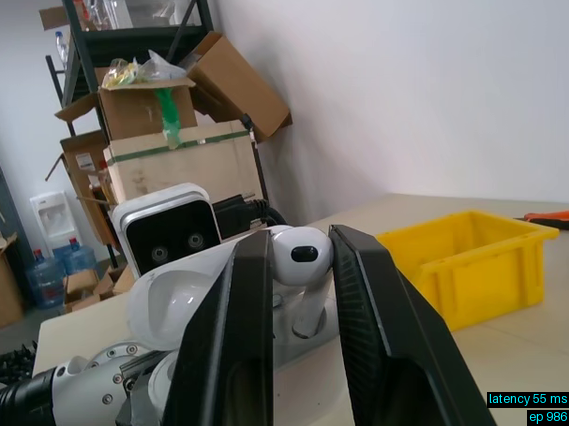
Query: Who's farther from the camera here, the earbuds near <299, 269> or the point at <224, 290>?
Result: The earbuds near <299, 269>
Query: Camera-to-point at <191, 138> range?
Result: Approx. 1.053 m
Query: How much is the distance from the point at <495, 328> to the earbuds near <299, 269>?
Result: Approx. 0.361 m
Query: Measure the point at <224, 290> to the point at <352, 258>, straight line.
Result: Approx. 0.027 m
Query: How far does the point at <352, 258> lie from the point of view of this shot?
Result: Approx. 0.077 m
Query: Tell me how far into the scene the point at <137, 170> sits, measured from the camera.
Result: Approx. 0.980 m
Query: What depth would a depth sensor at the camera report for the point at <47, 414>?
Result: Approx. 0.193 m
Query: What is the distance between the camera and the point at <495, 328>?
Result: Approx. 0.369 m
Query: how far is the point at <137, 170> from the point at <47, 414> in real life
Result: Approx. 0.859 m
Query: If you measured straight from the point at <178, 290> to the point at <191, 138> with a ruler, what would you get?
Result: Approx. 1.000 m
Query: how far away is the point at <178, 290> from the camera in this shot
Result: Approx. 0.110 m
